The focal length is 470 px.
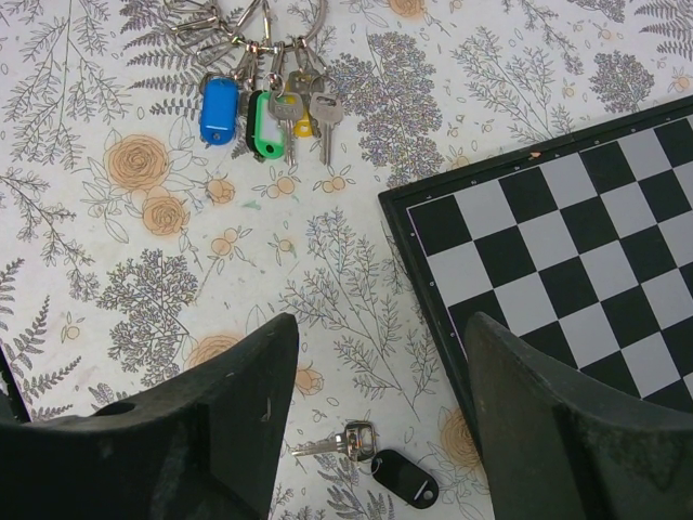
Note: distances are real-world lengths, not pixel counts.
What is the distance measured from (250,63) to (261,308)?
0.178 meters

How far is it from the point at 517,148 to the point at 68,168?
1.041ft

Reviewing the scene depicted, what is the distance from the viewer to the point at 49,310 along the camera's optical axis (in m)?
0.300

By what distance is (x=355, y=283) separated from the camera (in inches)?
12.69

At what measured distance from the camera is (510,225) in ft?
1.050

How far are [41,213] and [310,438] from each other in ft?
0.731

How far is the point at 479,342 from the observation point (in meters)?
0.127

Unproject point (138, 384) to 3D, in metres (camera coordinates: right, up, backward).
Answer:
(-0.127, -0.076, -0.297)

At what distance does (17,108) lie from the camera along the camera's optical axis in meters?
0.324

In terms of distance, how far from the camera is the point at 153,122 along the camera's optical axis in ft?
1.088

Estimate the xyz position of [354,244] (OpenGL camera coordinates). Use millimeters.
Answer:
(6, 11, -328)

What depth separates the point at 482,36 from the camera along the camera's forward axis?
374 millimetres

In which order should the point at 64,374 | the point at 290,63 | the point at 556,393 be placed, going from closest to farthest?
the point at 556,393 < the point at 64,374 < the point at 290,63

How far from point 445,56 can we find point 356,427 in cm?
28.6

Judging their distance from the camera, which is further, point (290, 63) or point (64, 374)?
point (290, 63)

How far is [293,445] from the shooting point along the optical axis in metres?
0.297

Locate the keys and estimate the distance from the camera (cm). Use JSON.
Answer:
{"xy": [356, 440], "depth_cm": 29.9}

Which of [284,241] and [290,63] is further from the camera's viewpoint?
[290,63]
